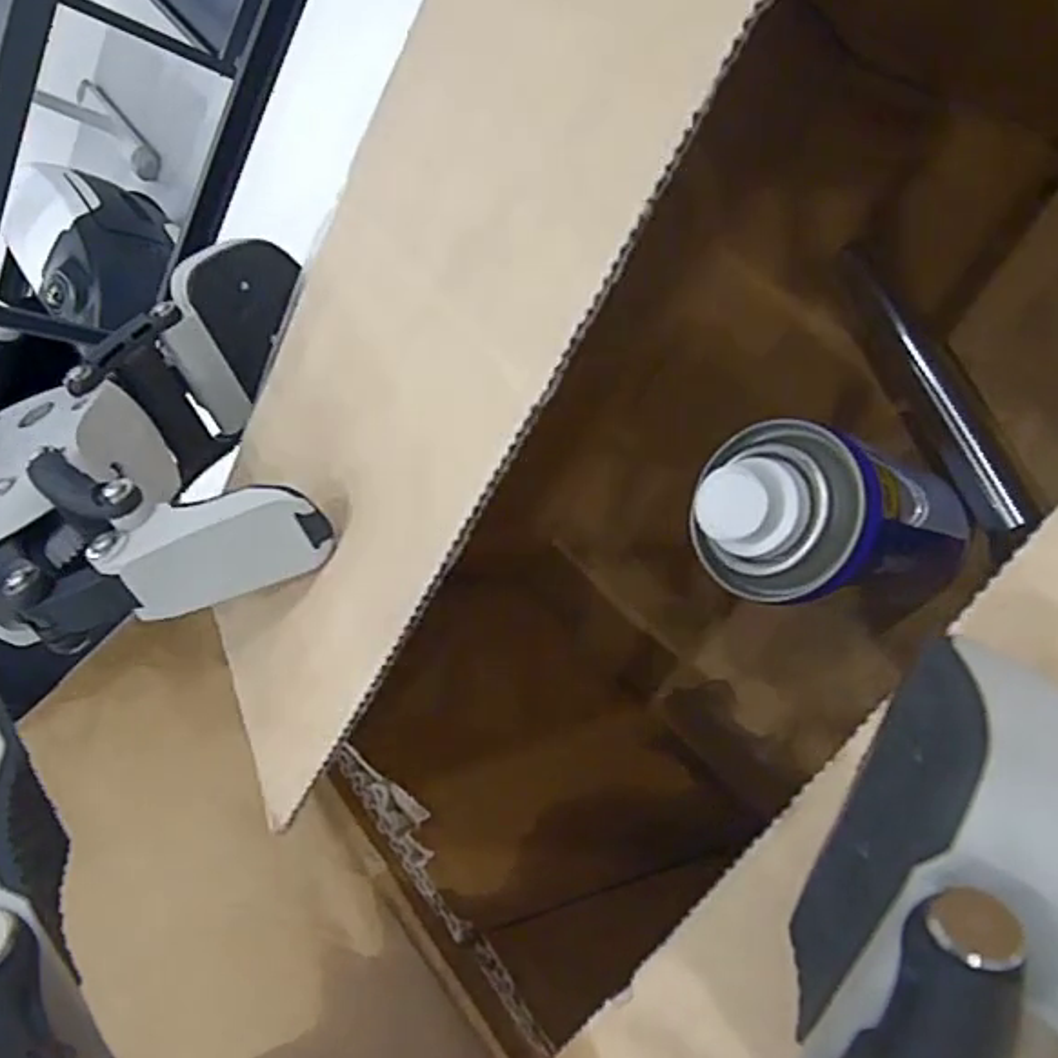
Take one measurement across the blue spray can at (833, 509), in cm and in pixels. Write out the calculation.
Real size ≈ 3.6 cm
Edges: (833, 428), (833, 593)
Apparent size = 593 − 428 = 165 px
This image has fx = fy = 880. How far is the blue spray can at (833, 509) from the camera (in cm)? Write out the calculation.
Depth = focal length × real size / apparent size = 880 × 3.6 / 165 = 19.2 cm
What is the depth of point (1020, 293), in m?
0.250
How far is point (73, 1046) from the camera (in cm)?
7.6
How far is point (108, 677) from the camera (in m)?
0.267
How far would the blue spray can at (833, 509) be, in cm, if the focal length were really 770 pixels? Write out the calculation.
Depth = focal length × real size / apparent size = 770 × 3.6 / 165 = 16.8 cm
